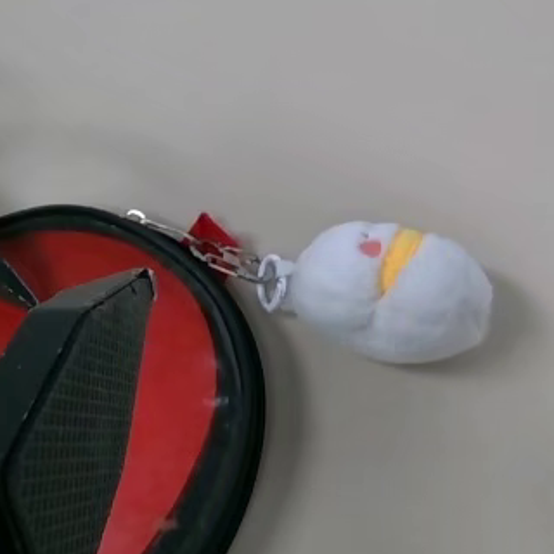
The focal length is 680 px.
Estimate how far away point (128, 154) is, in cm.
31.0
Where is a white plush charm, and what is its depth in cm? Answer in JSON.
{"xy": [393, 291], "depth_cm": 22.4}
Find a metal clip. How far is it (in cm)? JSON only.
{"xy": [229, 260], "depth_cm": 26.1}
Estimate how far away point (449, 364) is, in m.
0.24
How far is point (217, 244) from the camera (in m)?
0.27
